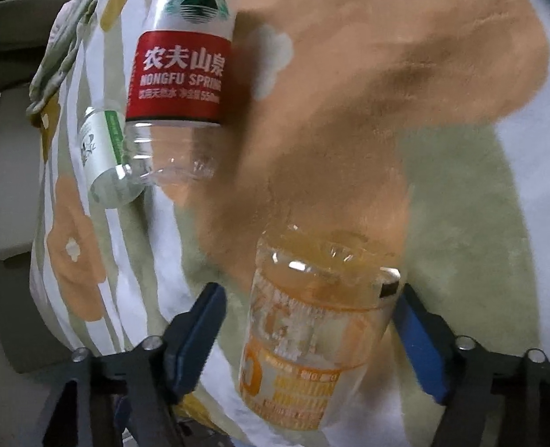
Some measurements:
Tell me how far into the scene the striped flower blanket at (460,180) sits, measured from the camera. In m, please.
0.082 meters.
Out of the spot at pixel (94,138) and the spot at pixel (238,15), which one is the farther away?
The spot at pixel (94,138).
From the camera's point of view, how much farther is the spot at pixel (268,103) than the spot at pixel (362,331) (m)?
0.049 meters.
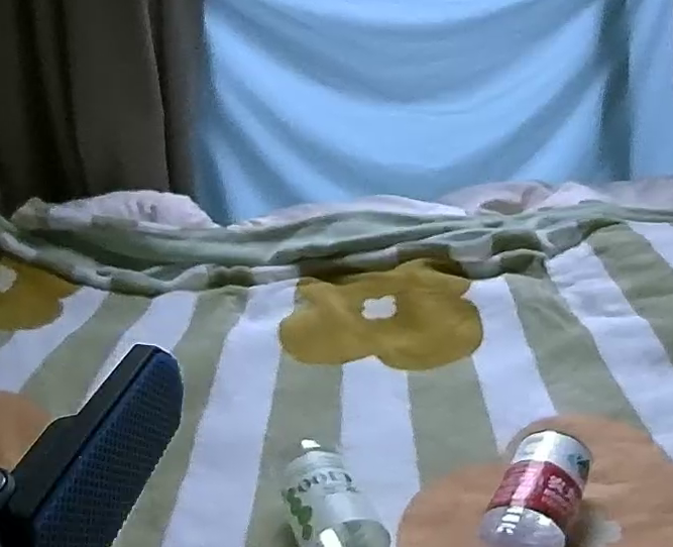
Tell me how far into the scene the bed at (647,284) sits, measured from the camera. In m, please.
0.690 meters.
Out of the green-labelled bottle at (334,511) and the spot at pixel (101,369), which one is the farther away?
The spot at pixel (101,369).
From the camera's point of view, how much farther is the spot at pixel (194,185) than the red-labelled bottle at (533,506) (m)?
0.870 meters.
